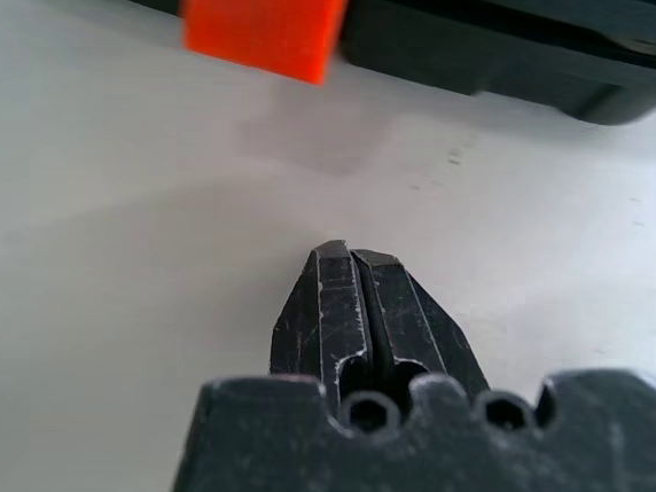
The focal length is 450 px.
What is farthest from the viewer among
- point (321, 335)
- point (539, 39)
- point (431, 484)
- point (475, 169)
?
point (475, 169)

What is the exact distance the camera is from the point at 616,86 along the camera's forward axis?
111mm

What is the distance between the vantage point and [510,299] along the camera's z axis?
4.47 inches

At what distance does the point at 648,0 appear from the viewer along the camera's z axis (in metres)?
0.09

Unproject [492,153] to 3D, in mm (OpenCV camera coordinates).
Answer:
(44, -25, 121)

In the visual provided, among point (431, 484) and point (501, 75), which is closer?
point (431, 484)

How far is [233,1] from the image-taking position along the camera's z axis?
0.07m

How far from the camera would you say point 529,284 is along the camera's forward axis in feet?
0.38

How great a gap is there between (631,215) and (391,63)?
75 mm

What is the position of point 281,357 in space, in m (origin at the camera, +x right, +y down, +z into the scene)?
(-0.007, 0.016, 0.066)

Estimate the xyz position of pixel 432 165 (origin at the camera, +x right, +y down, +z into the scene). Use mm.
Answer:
(27, -21, 119)

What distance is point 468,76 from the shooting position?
0.377 feet

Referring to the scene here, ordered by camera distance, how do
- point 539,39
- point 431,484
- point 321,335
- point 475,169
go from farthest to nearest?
point 475,169
point 539,39
point 321,335
point 431,484

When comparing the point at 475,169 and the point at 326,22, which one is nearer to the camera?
the point at 326,22

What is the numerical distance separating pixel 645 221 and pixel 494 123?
4.8 cm

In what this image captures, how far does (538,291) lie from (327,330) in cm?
7.2

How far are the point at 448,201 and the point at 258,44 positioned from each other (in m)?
0.06

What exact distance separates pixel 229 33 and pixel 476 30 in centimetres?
5.2

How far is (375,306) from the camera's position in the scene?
0.07 meters

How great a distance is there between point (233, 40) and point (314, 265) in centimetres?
4.1

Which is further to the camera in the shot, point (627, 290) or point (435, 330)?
point (627, 290)

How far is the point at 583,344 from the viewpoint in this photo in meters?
0.11

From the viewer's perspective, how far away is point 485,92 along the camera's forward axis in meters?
0.12
